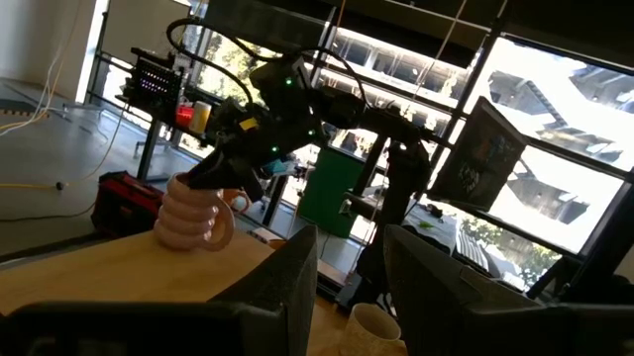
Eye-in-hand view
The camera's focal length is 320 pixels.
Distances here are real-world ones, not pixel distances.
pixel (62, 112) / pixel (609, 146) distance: 633.1 cm.
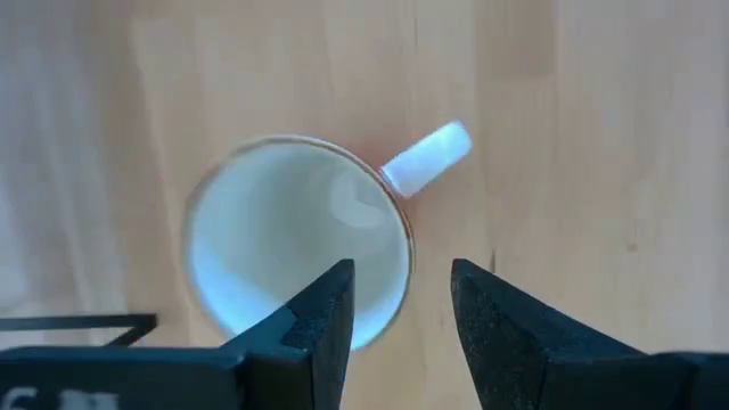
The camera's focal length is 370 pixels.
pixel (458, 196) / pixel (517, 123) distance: 6.1 cm.
